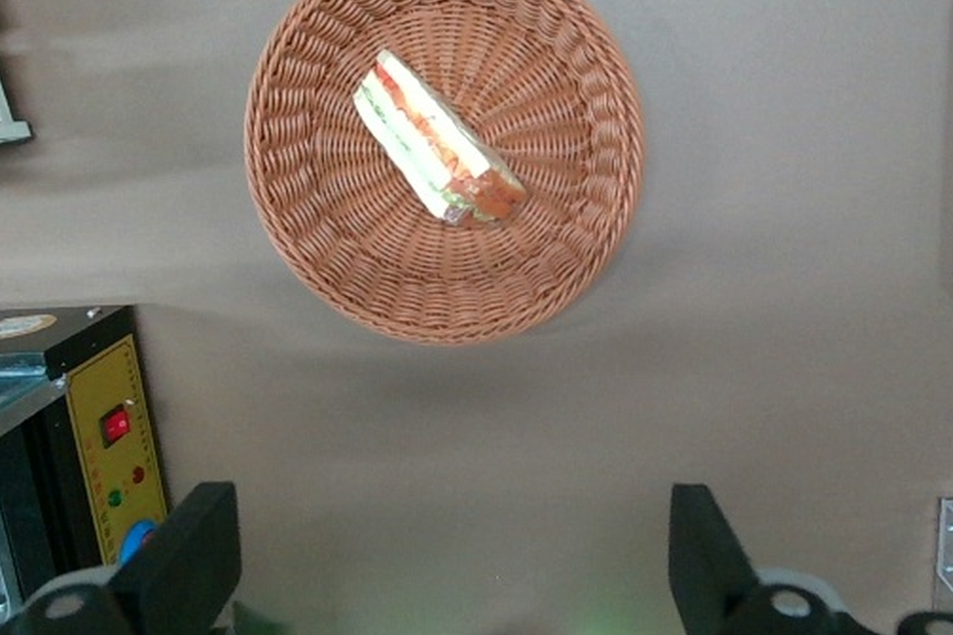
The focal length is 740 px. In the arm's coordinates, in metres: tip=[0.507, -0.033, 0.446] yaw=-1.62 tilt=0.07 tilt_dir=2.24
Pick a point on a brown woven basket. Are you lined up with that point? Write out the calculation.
Brown woven basket: pixel (520, 55)
Going straight down, the gripper lands at: (523, 212)
Error right in the picture: about -0.002 m
Error up in the picture: about 0.120 m
Picture right, in the arm's axes = (cos(yaw), sin(yaw)) = (cos(-1.62), sin(-1.62)) = (-0.049, -0.999)
Picture up, in the arm's axes = (-sin(yaw), cos(yaw)) = (0.999, -0.049)
Move = error right * picture right + error up * picture up = -0.002 * (-0.049, -0.999) + 0.120 * (0.999, -0.049) = (0.120, -0.004) m
Target = tip + move = (0.507, -0.033) + (0.120, -0.004) = (0.627, -0.037) m
Length of the move = sqrt(0.120^2 + (-0.004)^2) = 0.120 m
Lined up (within 0.02 m)? 0.120 >= 0.02, so no
